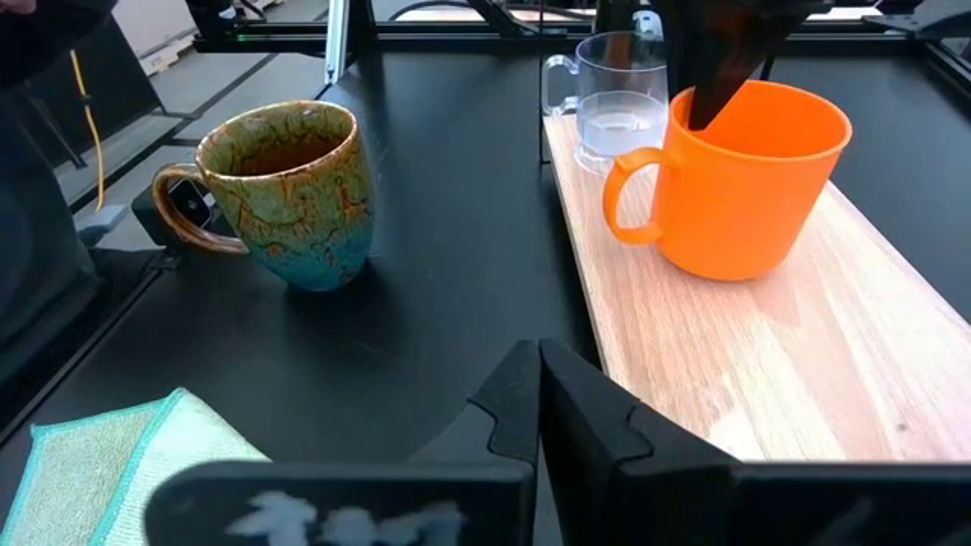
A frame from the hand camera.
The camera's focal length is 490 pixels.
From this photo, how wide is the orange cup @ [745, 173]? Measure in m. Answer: 0.082 metres.
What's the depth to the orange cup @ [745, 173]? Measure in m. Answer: 0.230 metres.
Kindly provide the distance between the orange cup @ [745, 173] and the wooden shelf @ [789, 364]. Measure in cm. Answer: 10.4 centimetres.
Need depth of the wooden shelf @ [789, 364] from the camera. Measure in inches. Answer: 10.0 inches.
